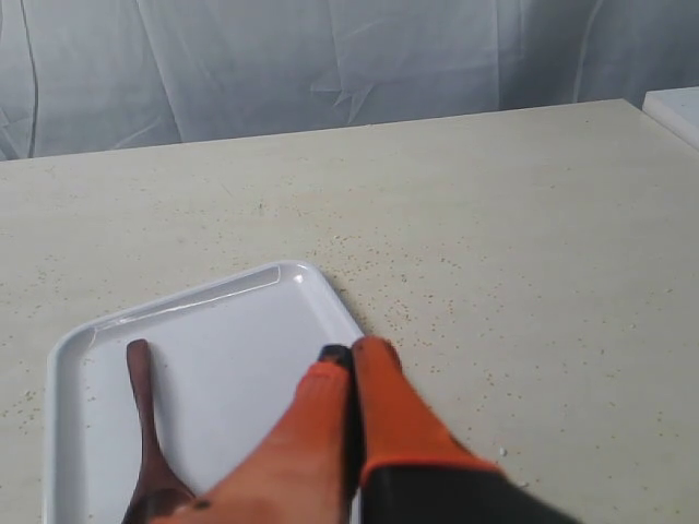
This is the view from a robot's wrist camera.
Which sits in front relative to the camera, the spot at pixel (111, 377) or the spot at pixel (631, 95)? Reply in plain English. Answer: In the depth comparison of the spot at pixel (111, 377) and the spot at pixel (631, 95), the closer one is the spot at pixel (111, 377).
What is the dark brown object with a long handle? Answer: A spoon
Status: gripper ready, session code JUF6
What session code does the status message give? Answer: JUF6
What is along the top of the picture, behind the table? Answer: A grey sheet
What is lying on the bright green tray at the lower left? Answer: The tray at the lower left is white, not green, and a brown spoon is lying on it.
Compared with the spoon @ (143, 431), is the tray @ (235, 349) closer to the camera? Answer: No.
